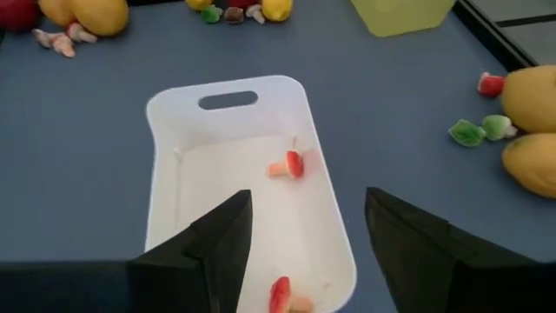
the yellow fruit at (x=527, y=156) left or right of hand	right
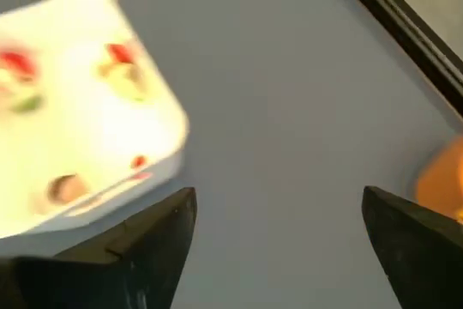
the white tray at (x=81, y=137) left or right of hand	left
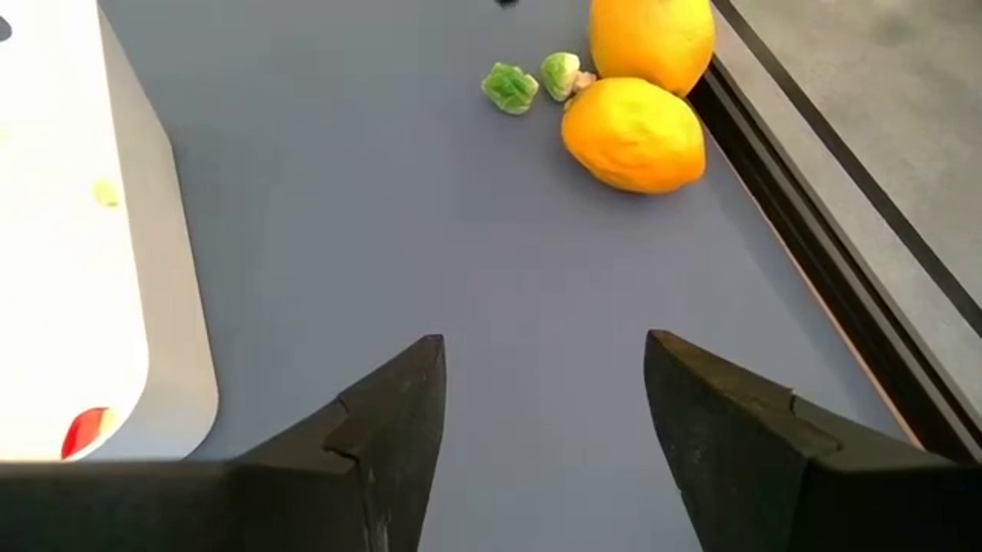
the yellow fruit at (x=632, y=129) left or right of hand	right
